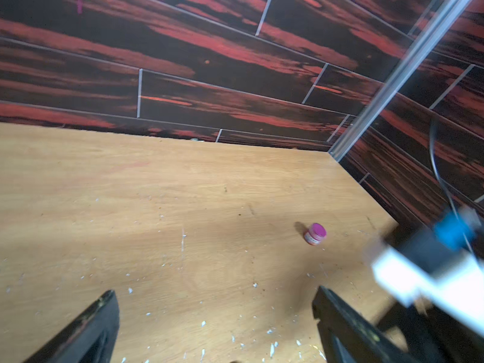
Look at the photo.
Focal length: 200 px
State the lateral offset of the magenta-capped jar with respect to the gripper tips. -> Right: 0.204 m.
What's the camera's distance to the magenta-capped jar? -> 0.411 m.
